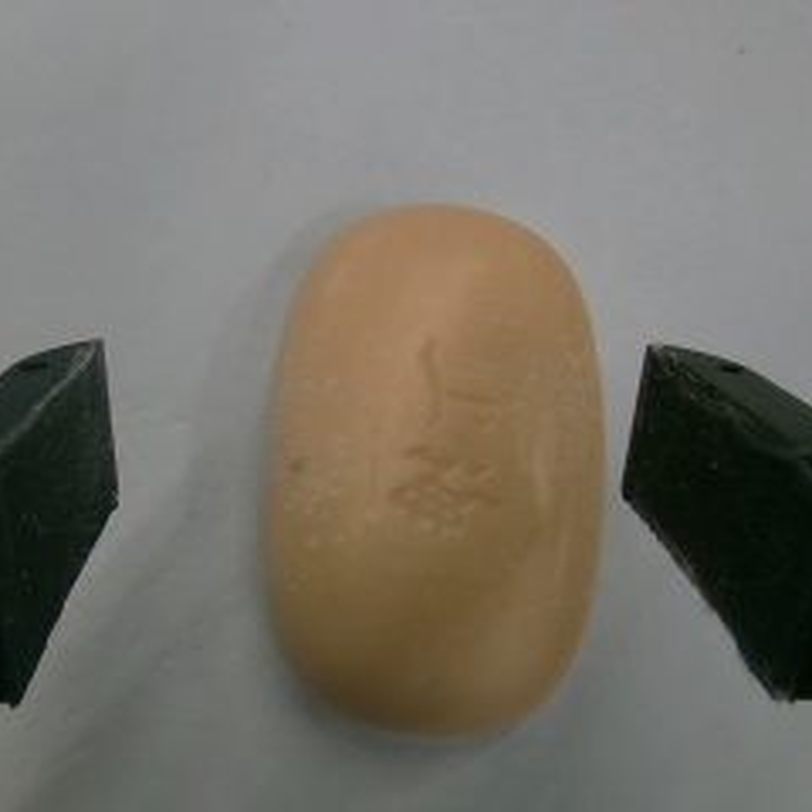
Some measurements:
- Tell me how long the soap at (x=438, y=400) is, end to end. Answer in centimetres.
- 9.1 cm
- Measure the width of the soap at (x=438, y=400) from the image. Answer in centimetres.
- 5.6 cm
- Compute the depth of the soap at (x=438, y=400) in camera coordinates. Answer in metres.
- 0.122 m
